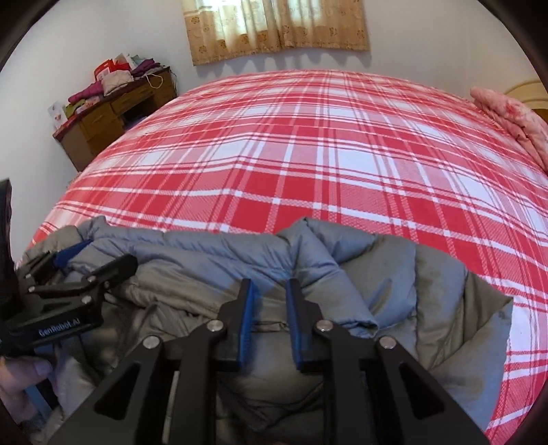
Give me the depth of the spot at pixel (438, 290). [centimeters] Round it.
8 centimeters
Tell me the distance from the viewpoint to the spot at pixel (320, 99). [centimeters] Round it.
36 centimeters
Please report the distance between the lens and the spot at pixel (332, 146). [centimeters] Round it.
22 centimeters
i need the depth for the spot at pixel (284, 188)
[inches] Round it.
7 inches
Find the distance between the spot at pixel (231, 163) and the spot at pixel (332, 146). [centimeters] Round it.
12 centimeters
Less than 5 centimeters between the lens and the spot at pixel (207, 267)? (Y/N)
N
